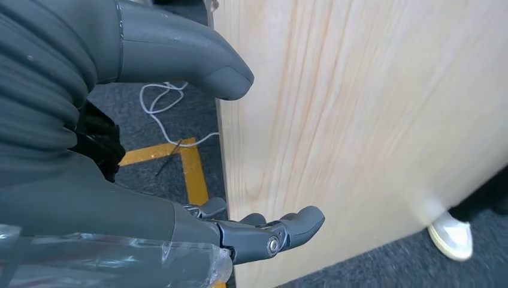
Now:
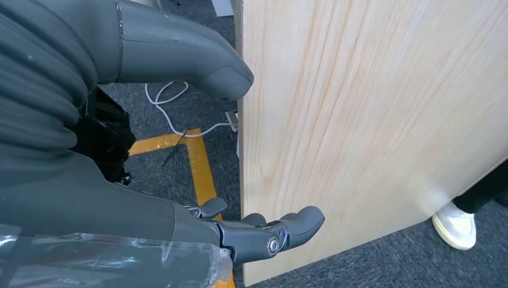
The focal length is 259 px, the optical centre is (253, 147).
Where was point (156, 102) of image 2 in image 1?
[151, 111]
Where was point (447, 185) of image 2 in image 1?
[443, 193]
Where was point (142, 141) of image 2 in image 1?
[135, 151]
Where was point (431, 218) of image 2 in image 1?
[427, 228]
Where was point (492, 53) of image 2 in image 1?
[477, 69]
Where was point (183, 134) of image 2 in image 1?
[177, 144]
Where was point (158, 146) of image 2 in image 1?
[152, 156]
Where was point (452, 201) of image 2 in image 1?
[448, 210]
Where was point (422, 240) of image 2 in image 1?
[418, 251]
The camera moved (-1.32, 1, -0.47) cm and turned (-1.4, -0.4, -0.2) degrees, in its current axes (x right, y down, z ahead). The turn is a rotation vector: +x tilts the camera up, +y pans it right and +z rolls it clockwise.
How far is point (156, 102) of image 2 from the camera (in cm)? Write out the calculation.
Same point in image 1: (151, 111)
Lens distortion: small
Without the rotation = (151, 111) rotated by (1.4, 0.4, 0.2) degrees = (153, 104)
Disparity in x = 153 − 156 = -3 px, too small to triangulate
Depth ≈ 103.9 cm
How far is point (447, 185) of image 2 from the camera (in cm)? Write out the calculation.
Same point in image 1: (443, 193)
Lens distortion: small
Without the rotation = (443, 193) rotated by (1.4, 0.4, 0.2) degrees = (445, 187)
Disparity in x = 445 − 447 = -2 px, too small to triangulate
Depth ≈ 54.0 cm
